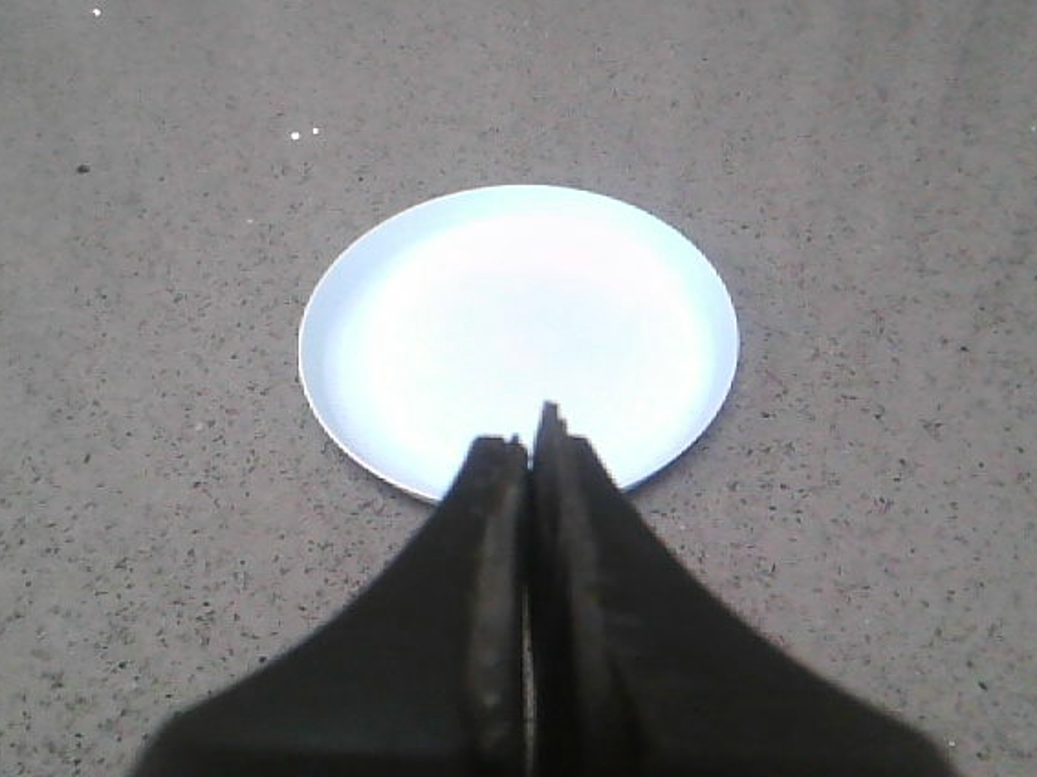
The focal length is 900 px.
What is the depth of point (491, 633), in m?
0.071
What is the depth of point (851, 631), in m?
0.304
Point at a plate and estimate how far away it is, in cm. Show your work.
Pixel: (486, 305)
Endpoints: (300, 354), (735, 324)
Apparent size = √((735 - 300)² + (354 - 324)²) = 436 px
True size ≈ 18.4 cm
Depth = focal length × true size / apparent size = 900 × 18.4 / 436 = 38.0 cm
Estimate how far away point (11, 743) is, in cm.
28.7
